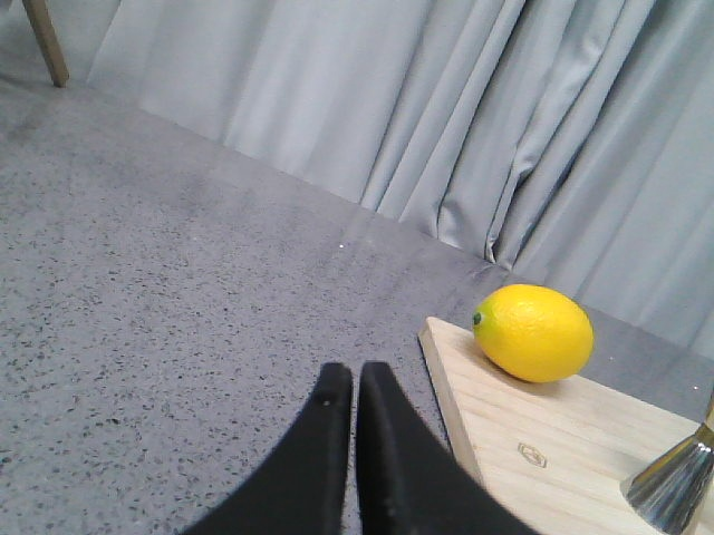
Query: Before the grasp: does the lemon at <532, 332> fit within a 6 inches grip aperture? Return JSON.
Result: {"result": true}
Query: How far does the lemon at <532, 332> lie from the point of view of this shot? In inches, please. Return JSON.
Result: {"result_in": 14.1}
